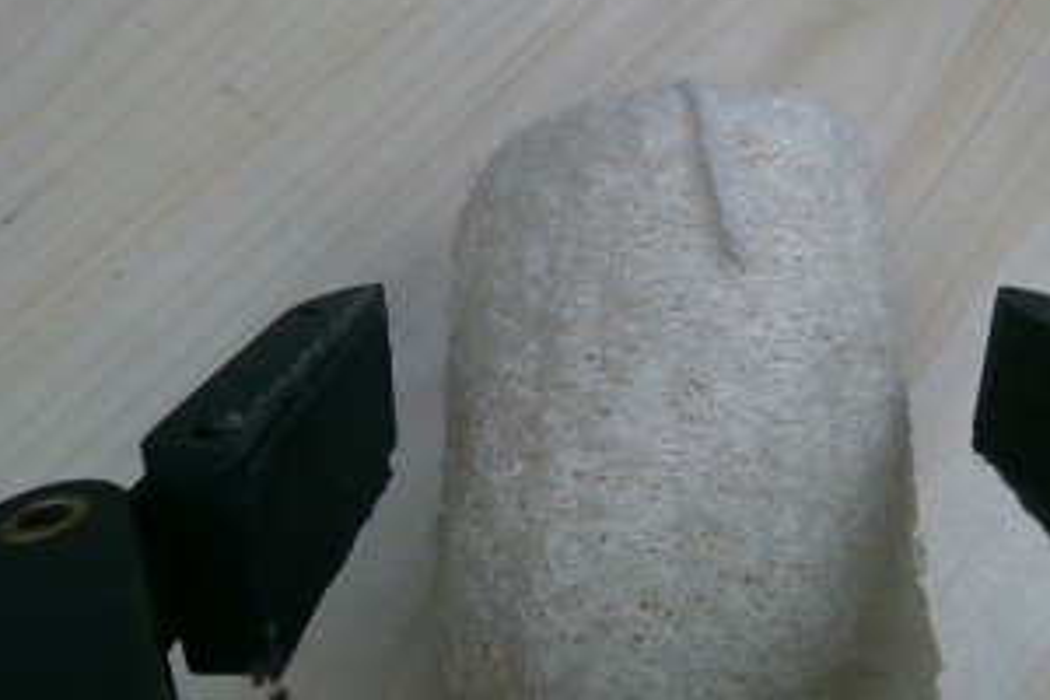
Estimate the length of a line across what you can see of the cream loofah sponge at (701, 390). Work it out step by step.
Physical size ≈ 5.4 cm
Edge pixels: (449, 390), (904, 390)
Size in the image = 904 - 449 = 455 px
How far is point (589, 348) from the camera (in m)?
0.084
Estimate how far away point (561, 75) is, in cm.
16.1
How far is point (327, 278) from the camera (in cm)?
14.6
